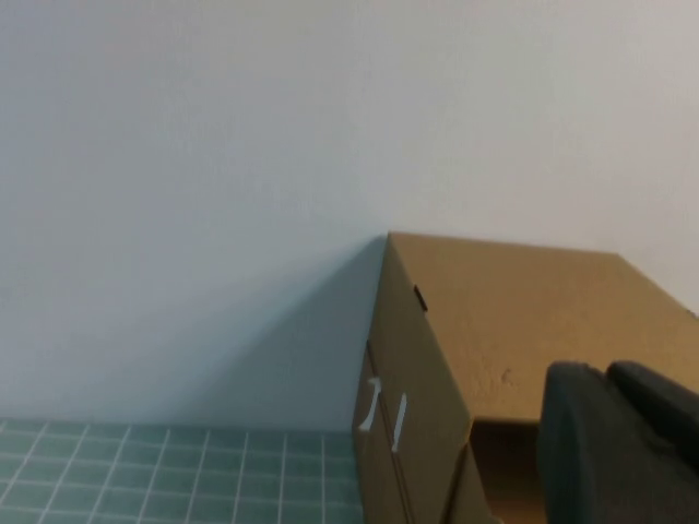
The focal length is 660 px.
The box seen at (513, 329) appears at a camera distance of 19.6 inches.
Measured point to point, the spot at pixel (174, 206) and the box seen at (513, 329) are 13.1 inches apart.
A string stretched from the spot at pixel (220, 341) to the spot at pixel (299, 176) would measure 8.0 inches.
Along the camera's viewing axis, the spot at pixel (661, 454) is 3.4 inches out.
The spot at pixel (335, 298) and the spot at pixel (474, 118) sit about 8.9 inches from each other.
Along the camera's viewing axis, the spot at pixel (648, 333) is 20.6 inches out.
